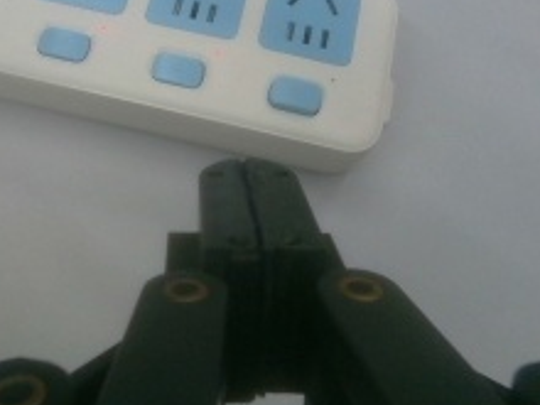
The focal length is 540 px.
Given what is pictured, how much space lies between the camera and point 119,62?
0.180 metres

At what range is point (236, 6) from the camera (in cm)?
19.1

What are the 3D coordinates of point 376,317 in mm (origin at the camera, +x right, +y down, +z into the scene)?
(13, 15, 71)

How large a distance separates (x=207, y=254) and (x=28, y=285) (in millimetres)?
130

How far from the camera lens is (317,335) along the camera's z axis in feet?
0.254

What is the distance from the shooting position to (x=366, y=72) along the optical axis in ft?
0.638

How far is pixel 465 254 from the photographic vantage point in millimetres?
216

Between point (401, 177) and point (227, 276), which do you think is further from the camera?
point (401, 177)

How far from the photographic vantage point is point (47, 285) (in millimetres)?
187

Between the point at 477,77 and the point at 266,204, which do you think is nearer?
the point at 266,204

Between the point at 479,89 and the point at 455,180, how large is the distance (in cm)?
4.3

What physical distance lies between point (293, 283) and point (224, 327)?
0.020 metres

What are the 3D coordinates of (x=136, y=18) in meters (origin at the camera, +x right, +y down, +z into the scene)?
(-0.048, -0.067, 0.184)

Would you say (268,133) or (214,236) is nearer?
(214,236)

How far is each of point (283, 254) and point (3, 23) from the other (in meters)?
0.152

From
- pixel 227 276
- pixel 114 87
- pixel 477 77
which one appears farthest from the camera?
pixel 477 77

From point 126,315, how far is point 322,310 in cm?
13.2

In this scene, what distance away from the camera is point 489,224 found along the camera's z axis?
22.0 cm

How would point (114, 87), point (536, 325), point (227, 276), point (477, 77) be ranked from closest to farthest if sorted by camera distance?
point (227, 276)
point (114, 87)
point (536, 325)
point (477, 77)

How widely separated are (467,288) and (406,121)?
0.224 ft

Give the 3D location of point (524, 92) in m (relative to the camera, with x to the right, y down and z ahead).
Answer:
(0.105, -0.047, 0.237)

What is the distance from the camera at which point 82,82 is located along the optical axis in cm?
17.7

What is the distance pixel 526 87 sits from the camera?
0.237m
